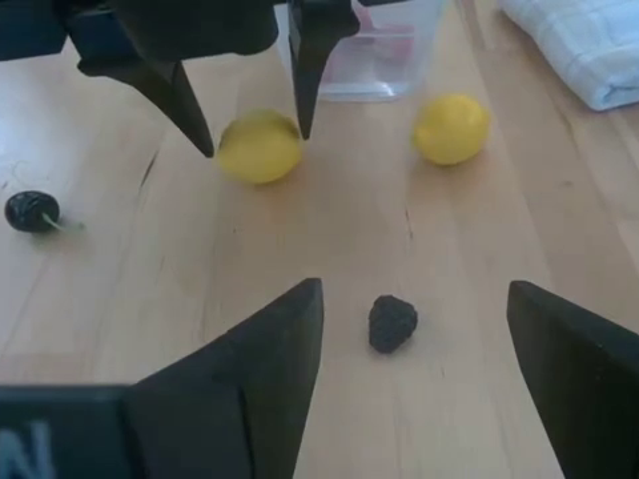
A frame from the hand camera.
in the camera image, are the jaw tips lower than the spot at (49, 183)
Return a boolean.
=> True
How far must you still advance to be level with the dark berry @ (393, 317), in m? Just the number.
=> 0.086
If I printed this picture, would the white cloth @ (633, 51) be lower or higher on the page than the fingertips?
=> Higher
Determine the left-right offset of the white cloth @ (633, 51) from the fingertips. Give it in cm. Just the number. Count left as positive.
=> -16.9
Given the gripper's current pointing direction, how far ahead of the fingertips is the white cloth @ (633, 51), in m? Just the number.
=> 0.230
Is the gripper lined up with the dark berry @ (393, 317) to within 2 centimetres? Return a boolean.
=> False
